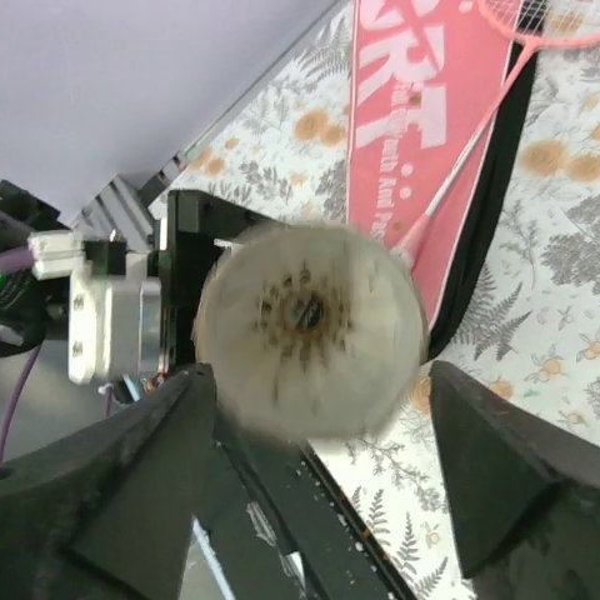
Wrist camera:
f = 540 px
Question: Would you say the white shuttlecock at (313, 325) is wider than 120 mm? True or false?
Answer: false

